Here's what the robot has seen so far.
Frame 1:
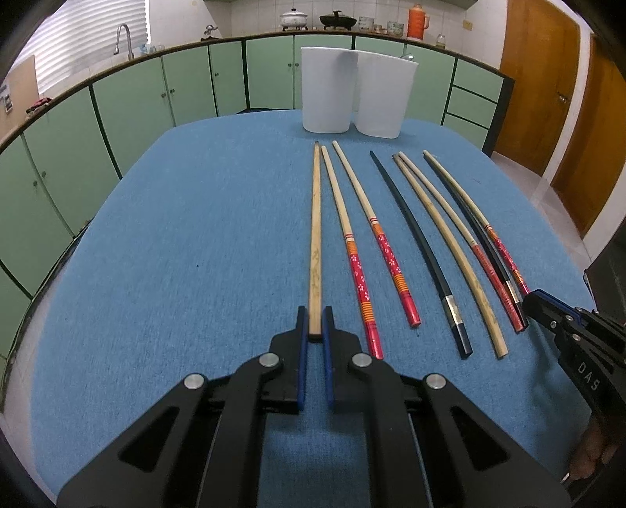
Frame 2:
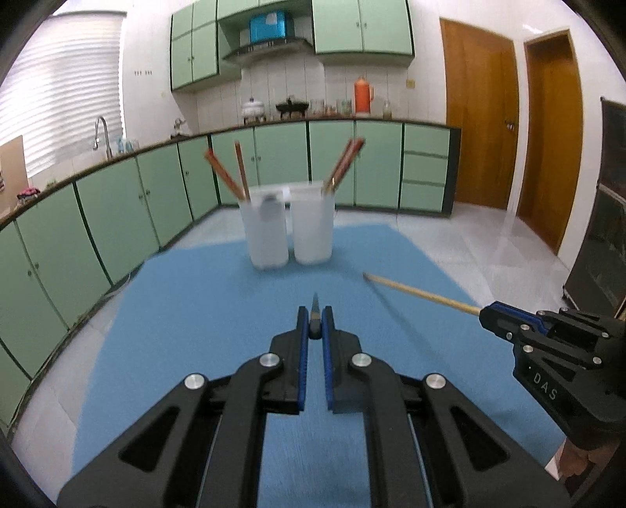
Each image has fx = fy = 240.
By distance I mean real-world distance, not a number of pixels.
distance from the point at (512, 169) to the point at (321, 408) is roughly 292.2 centimeters
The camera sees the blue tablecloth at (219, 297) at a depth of 34.8 centimeters.
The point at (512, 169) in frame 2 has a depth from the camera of 183.5 centimeters.
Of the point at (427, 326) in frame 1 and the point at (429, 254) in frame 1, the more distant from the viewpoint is the point at (429, 254) in frame 1.
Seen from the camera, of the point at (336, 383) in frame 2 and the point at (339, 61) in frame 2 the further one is the point at (339, 61) in frame 2.
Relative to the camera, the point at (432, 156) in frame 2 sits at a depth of 157.6 centimeters.
